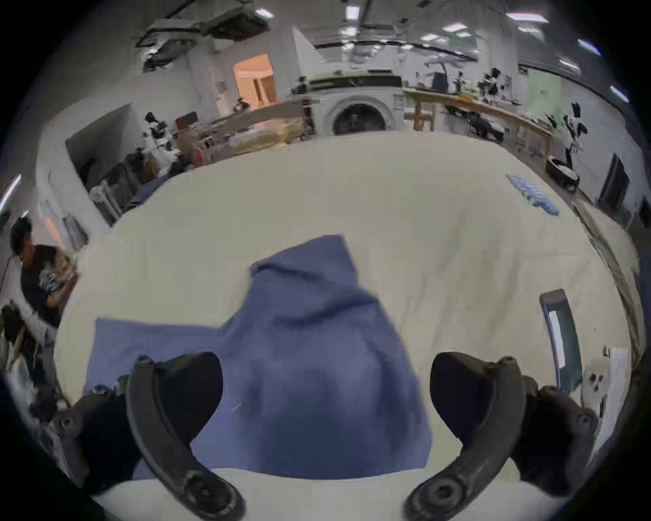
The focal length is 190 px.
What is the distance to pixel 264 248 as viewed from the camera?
29.8 centimetres

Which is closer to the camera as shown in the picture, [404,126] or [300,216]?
[300,216]

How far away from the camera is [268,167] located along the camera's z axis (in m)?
0.547

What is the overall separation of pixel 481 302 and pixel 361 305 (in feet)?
0.485

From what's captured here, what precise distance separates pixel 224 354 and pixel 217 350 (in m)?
0.012

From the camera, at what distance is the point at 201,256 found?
0.316m

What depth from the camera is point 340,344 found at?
0.188 metres

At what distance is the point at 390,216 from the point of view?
0.973ft

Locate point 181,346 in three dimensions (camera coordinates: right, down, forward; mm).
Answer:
(-187, 112, 189)

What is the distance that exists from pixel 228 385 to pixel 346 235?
25.5 centimetres

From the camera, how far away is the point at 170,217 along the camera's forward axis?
471 mm

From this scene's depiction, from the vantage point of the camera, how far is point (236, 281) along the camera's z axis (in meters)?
0.264

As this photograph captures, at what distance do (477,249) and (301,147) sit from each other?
2.144ft

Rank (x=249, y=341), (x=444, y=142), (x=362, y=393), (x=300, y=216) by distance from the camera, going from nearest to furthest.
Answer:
1. (x=362, y=393)
2. (x=249, y=341)
3. (x=300, y=216)
4. (x=444, y=142)

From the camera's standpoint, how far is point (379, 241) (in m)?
0.266

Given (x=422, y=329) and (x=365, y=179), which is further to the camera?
(x=365, y=179)

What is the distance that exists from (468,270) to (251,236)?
13.58 inches

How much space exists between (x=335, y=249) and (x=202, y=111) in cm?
666.1

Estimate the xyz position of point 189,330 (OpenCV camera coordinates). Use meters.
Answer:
(-0.195, 0.100, 0.219)

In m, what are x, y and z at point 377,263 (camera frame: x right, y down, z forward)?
(0.068, 0.003, 0.245)

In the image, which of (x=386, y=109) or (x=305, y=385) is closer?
(x=305, y=385)

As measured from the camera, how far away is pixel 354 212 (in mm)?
319

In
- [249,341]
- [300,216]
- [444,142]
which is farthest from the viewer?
[444,142]
